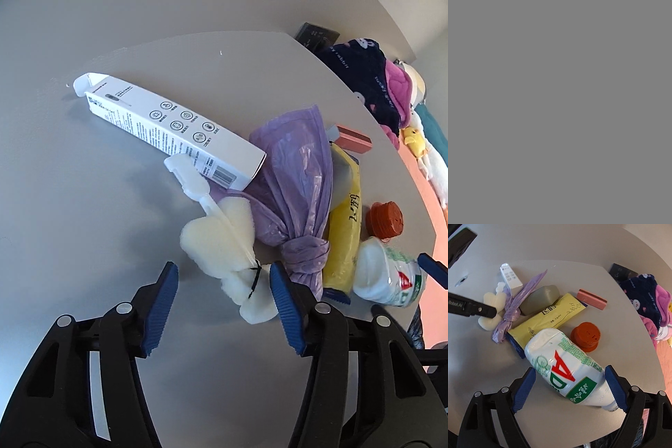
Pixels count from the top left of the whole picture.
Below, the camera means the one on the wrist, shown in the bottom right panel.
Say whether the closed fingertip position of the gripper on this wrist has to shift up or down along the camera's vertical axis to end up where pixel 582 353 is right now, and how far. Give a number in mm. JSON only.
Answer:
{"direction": "up", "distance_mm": 23}

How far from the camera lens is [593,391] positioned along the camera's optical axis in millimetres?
95

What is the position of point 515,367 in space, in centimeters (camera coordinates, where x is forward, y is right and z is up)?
(13.7, -6.4, -4.4)

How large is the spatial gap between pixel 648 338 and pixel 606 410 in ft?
0.679

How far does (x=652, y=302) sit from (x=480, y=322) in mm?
519

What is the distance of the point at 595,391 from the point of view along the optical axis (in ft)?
0.311

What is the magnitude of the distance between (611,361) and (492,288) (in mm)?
312

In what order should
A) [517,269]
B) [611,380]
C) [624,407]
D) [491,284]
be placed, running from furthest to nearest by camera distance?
[517,269] → [491,284] → [611,380] → [624,407]

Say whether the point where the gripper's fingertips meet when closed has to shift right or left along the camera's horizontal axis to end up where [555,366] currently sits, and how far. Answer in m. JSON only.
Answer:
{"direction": "left", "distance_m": 0.019}

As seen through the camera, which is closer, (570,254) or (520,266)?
(520,266)

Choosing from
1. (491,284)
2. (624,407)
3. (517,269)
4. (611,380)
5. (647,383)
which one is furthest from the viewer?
(517,269)

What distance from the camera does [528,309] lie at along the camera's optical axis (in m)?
0.165

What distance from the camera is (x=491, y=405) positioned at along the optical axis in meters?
0.059

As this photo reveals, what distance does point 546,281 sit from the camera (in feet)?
0.781

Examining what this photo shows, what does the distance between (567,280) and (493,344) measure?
8.91 inches

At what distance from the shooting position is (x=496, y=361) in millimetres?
136

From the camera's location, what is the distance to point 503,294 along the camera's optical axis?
16.7cm

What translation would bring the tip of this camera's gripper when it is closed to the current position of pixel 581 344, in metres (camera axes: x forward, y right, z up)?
(0.012, 0.014, 0.030)

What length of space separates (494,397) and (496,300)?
0.520 ft

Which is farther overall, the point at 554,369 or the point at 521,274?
the point at 521,274

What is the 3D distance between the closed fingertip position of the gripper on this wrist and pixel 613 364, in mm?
82

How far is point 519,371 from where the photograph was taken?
13.5 cm

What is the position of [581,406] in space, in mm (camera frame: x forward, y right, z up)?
(121, 28, -98)

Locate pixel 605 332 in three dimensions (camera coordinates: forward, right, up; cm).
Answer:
(18.5, 8.4, 0.7)

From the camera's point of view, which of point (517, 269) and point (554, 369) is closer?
point (554, 369)

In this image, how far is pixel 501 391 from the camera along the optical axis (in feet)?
0.225

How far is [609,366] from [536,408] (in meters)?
0.106
